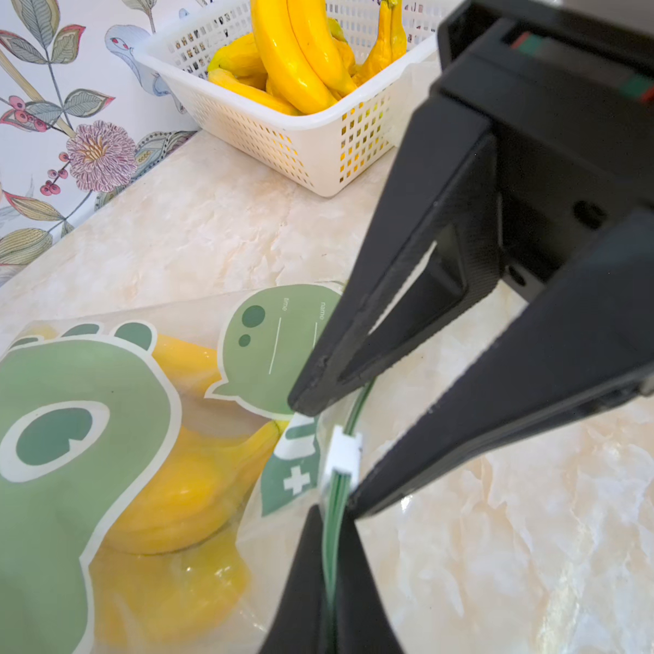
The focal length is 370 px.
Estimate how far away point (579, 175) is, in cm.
6.8
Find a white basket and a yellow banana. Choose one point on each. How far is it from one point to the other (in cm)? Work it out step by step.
White basket: pixel (320, 148), depth ≈ 32.4 cm
Yellow banana: pixel (294, 78), depth ≈ 34.3 cm
Gap across the image ≈ 7.4 cm
Depth gap = 34.3 − 32.4 = 1.9 cm
Total distance = √(gap across the image² + depth gap²) = √(7.4² + 1.9²) = 7.6 cm
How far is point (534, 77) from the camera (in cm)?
7.4
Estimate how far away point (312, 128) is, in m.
0.294
